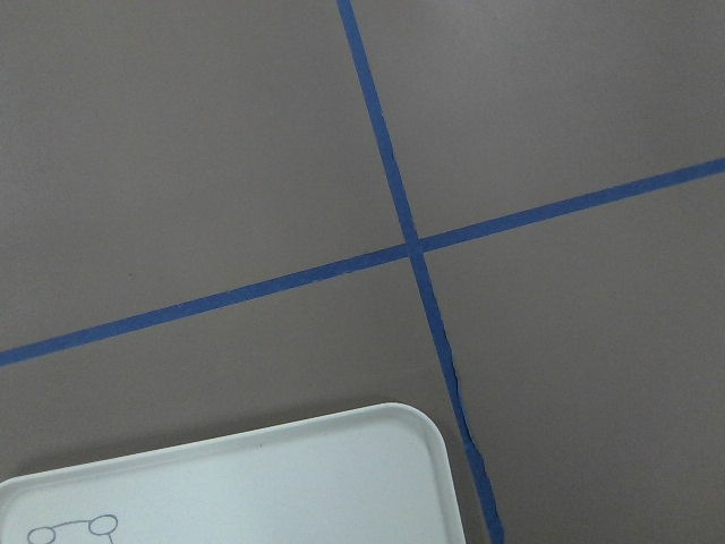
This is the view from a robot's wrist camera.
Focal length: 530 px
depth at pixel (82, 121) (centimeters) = 39
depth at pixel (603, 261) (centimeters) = 36
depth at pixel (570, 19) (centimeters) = 39
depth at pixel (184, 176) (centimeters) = 38
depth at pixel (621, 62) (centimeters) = 38
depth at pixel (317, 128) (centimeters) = 38
